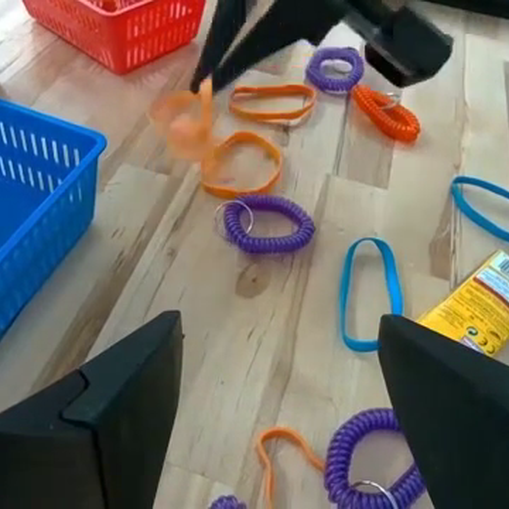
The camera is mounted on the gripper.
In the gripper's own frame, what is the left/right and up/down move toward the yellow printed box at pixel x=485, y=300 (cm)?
12.4 centimeters right and 5.1 centimeters down
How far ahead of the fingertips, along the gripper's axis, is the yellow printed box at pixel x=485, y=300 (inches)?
Roughly 5.1 inches
